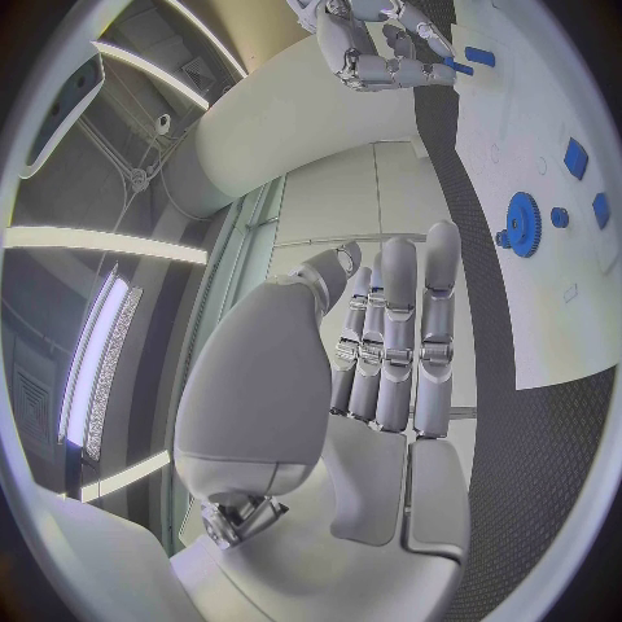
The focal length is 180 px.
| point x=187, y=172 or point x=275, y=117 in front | point x=275, y=117 |
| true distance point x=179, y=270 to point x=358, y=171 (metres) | 1.86 |
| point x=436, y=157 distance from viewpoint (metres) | 0.33 |
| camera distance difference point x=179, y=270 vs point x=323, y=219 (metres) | 0.20 |
